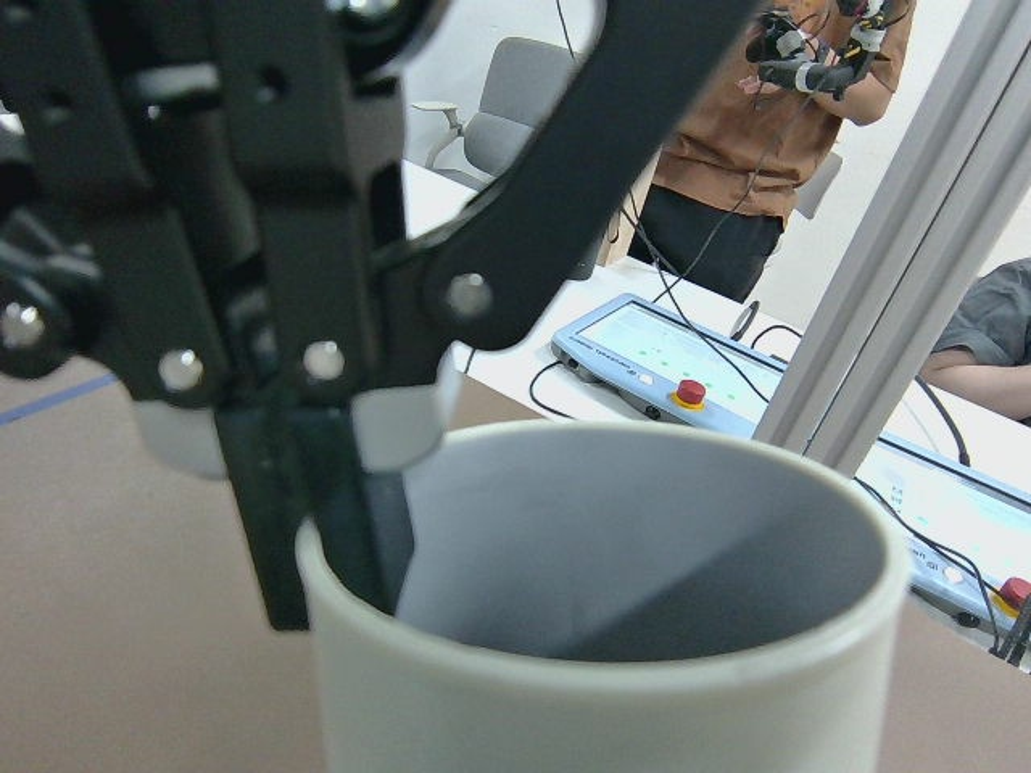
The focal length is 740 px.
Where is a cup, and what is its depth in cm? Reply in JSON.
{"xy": [635, 596], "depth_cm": 14.8}
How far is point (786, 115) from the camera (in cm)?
134.4
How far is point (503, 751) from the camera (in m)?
0.068
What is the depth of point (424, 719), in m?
0.071
